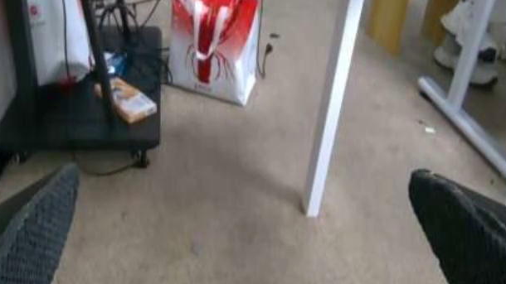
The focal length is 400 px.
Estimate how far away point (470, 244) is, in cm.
9.4
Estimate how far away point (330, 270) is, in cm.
87.0
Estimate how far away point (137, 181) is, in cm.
105.3
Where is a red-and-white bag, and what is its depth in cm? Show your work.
Pixel: (216, 2)
Edges: (172, 30), (258, 38)
Size in the image = √((258 − 172)² + (38 − 30)²) = 86 px
Physical size ≈ 28.8 cm
Distance from the camera = focal length × physical size / size in the image = 400 × 28.8 / 86 = 134.0 cm
